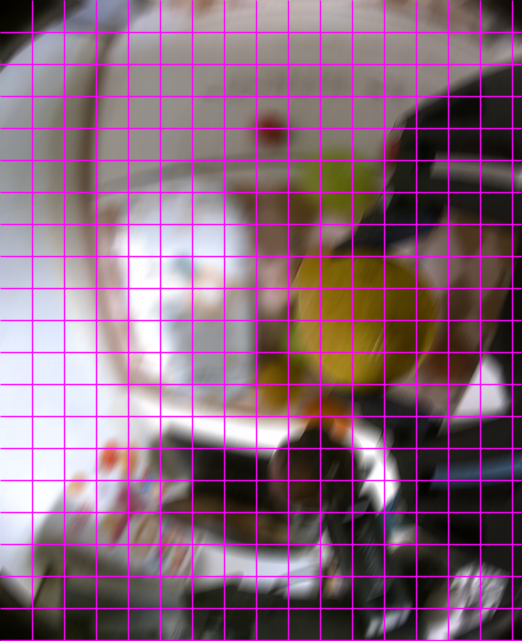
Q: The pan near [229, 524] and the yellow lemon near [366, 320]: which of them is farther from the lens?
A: pan
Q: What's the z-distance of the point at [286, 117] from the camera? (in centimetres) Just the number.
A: 16.9
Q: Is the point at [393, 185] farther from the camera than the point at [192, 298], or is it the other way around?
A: point at [192, 298]
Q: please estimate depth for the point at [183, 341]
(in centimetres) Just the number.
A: 29.5
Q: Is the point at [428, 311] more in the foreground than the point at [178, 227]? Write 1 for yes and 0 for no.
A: 1
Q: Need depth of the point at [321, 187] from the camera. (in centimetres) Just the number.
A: 16.0
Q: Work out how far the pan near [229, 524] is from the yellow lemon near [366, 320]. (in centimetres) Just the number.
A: 37.7
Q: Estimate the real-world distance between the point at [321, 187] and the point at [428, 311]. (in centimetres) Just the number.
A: 12.4
